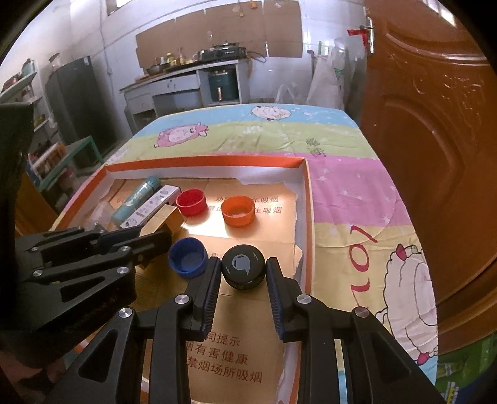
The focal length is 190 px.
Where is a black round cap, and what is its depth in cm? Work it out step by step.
Position in the image: (242, 264)
Edge pixels: (243, 244), (243, 289)
Apparent size = 289 - 244 = 45 px
Physical size ≈ 3.0 cm
Distance from the camera = focal length × physical size / apparent size = 190 × 3.0 / 45 = 12.7 cm
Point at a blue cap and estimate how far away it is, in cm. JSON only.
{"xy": [189, 258], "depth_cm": 14.7}
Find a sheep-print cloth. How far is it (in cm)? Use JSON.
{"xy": [370, 257], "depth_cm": 13.9}
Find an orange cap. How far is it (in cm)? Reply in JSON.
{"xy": [239, 209], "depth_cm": 17.9}
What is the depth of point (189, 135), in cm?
34.2
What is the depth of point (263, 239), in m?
0.156
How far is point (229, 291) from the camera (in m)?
0.131
